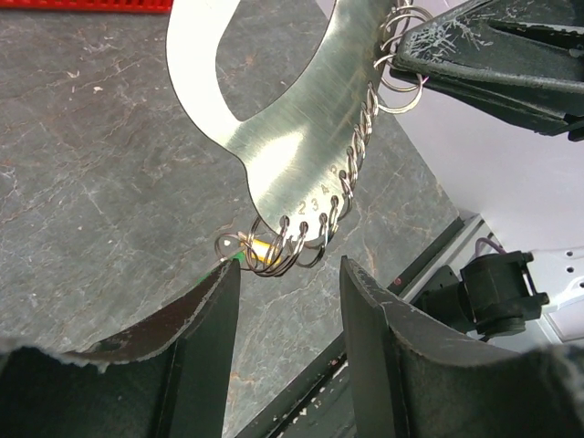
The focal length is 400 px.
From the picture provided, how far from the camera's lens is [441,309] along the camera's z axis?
49.2 centimetres

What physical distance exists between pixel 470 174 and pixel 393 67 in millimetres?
638

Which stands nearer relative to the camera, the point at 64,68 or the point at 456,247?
the point at 64,68

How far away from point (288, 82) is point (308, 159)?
49.4cm

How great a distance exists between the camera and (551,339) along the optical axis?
0.71m

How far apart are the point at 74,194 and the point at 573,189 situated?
2.352 feet

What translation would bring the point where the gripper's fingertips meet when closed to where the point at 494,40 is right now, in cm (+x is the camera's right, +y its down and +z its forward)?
(7.8, -8.8, 0.0)

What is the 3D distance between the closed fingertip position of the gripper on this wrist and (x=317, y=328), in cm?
29.5

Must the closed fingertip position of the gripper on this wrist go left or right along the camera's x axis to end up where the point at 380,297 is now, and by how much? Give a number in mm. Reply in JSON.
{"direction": "right", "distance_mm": 24}

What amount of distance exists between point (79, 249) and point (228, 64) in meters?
0.32

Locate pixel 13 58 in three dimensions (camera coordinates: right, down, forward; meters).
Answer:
(-0.256, -0.147, 0.361)

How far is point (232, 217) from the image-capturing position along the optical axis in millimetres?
425

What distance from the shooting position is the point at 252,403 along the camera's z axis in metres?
0.35

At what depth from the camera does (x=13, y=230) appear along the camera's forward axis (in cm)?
30.2

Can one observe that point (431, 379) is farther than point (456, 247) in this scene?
No

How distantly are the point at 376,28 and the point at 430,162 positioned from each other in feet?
2.15

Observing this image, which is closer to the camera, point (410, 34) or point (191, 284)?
point (410, 34)

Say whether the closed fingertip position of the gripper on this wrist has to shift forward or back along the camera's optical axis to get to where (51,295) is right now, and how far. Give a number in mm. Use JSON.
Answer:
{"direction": "forward", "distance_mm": 149}

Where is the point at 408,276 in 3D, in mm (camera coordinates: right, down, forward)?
(164, 82, 554)

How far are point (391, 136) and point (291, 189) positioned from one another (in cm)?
61.3

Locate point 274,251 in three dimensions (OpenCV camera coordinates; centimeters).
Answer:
(-0.6, 1.1, 13.2)

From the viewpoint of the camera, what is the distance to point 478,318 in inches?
17.34

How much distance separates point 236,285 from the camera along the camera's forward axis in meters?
0.14

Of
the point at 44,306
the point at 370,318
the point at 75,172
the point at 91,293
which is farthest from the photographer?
the point at 75,172

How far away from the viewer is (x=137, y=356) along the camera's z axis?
0.212 feet

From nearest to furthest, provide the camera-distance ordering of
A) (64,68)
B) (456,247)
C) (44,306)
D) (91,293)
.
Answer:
(44,306) < (91,293) < (64,68) < (456,247)

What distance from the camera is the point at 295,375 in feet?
1.27
